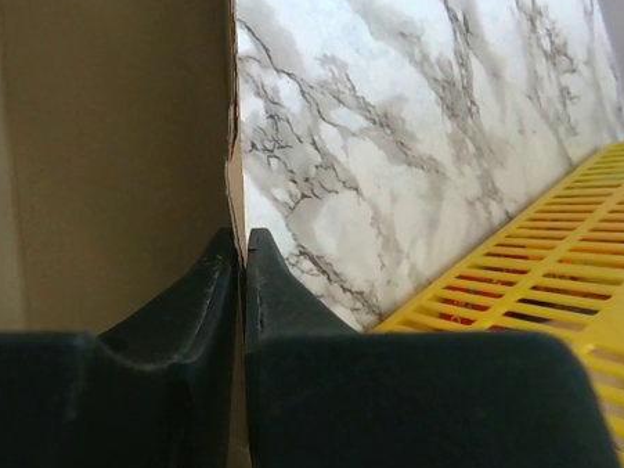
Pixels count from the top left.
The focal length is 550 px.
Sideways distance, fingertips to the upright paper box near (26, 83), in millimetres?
Estimate: 76 millimetres left.
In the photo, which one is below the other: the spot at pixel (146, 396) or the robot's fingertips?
In the photo, the spot at pixel (146, 396) is below the robot's fingertips.
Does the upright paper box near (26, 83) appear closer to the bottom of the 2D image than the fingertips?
No.
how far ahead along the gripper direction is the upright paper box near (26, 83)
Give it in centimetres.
About 6.2 centimetres along the axis.
